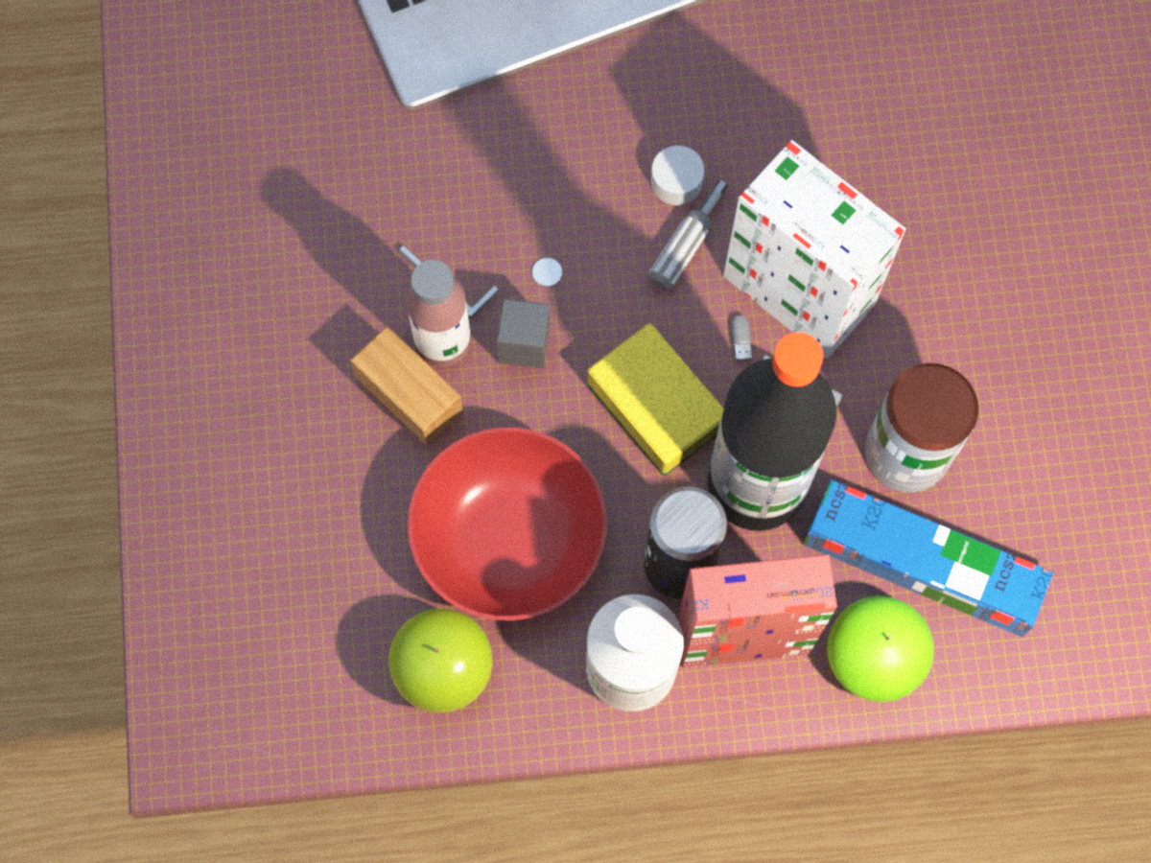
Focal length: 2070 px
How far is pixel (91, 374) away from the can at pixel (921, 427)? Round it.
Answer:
4 ft
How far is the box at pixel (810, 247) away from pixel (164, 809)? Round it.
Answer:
2 ft
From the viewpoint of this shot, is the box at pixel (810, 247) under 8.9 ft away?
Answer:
yes
